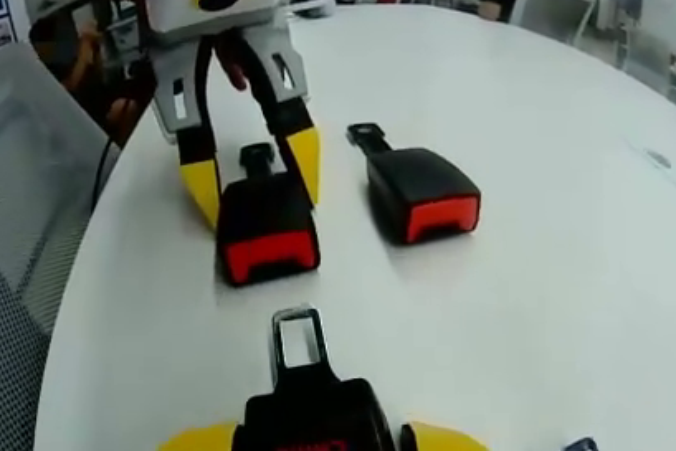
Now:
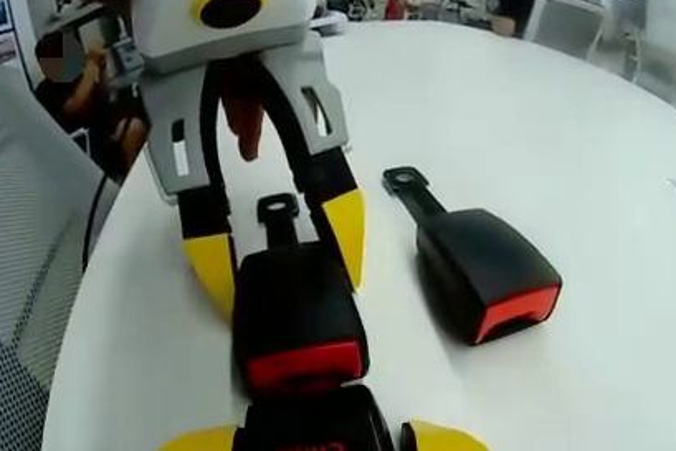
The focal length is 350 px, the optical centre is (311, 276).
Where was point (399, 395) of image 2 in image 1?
[343, 279]
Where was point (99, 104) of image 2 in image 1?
[93, 85]
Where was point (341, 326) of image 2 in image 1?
[295, 218]
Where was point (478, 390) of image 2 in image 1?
[410, 278]
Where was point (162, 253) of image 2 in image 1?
[161, 188]
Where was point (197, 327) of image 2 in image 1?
[187, 241]
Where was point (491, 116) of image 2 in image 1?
[456, 87]
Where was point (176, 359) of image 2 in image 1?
[169, 262]
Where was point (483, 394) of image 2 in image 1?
[414, 281]
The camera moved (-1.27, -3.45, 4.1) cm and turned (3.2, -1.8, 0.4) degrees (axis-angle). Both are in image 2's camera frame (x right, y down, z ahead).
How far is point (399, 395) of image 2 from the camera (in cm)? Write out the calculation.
Match in image 1: (343, 279)
Lens distortion: too large to triangulate
Depth ≈ 12.4 cm
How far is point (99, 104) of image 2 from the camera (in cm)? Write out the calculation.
Match in image 1: (93, 85)
Lens distortion: too large to triangulate
Depth ≈ 136.3 cm
